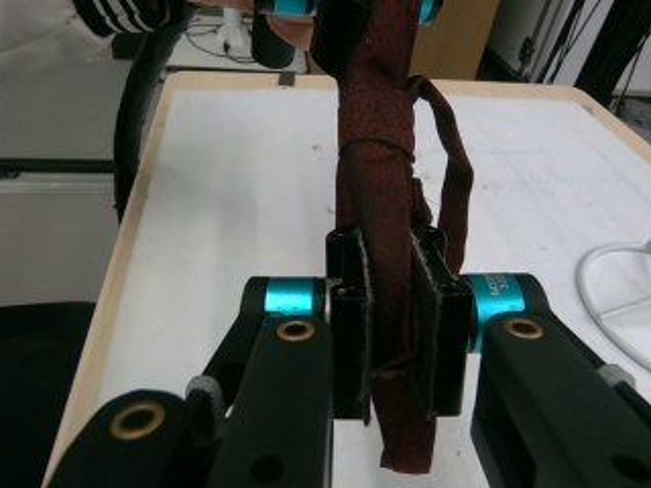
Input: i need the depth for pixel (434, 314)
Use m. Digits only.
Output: 0.08
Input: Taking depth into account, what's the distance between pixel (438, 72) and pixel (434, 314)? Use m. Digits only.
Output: 1.91
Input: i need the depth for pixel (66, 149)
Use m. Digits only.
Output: 1.45
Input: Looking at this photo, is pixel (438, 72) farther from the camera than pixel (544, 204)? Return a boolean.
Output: True
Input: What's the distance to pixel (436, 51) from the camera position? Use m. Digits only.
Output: 1.73
